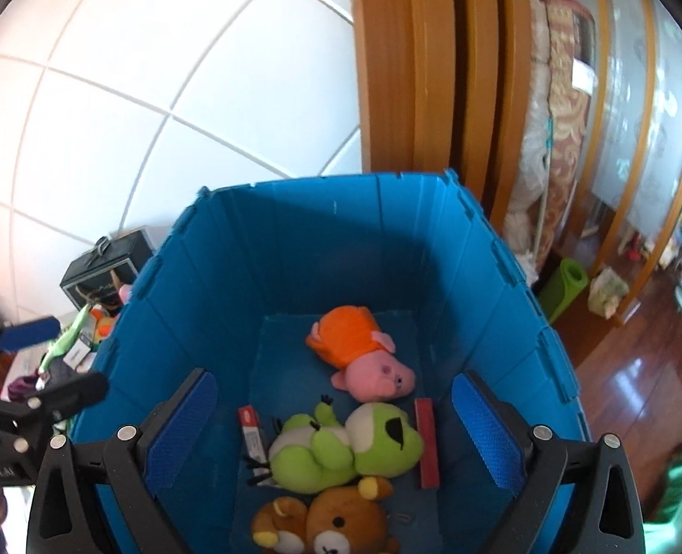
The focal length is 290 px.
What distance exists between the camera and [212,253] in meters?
0.398

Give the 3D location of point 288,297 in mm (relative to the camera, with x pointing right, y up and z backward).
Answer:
(-104, -40, -559)

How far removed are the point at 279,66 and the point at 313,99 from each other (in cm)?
11.7

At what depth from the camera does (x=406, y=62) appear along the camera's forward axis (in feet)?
1.545

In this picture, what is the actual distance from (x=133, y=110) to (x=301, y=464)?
738 millimetres

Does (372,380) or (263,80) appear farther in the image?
(263,80)

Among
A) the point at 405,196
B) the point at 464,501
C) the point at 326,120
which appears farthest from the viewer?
the point at 326,120

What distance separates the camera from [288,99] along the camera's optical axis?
0.555 m

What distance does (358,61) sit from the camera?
1.564ft

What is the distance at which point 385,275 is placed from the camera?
520mm

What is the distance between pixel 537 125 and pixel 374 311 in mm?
739

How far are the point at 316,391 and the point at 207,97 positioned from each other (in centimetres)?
64.0

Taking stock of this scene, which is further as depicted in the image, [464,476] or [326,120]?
[326,120]

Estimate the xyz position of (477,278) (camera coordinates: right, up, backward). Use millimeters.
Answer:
(152, -1, -296)

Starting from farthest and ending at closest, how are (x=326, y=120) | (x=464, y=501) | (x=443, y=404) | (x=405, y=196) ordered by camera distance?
(x=326, y=120), (x=405, y=196), (x=443, y=404), (x=464, y=501)

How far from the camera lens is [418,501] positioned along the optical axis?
31.4cm

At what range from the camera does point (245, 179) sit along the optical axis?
0.651 m

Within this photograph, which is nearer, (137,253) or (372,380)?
(372,380)

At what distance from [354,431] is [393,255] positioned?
0.297 meters

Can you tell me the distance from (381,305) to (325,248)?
172 millimetres

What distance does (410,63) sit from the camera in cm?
47.5

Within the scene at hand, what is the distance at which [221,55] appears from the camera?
0.435 meters

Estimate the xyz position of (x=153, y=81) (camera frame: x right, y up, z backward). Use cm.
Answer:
(-39.8, 42.7, -41.0)
